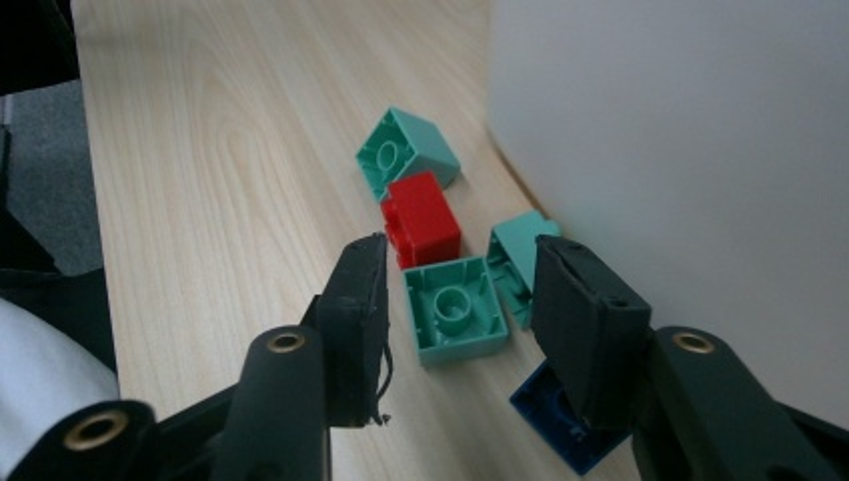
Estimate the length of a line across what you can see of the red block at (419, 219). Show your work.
Real size ~ 3.4 cm
Opposite edges: (404, 179), (435, 262)
Apparent size = sqrt((435 - 404)**2 + (262 - 179)**2) = 89 px
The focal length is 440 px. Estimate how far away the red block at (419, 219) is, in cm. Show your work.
Depth = focal length * real size / apparent size = 440 * 3.4 / 89 = 16.8 cm
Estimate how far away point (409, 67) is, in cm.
25.3
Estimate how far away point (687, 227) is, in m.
0.110
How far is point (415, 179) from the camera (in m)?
0.170
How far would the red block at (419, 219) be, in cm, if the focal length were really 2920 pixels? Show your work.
Depth = focal length * real size / apparent size = 2920 * 3.4 / 89 = 111.6 cm
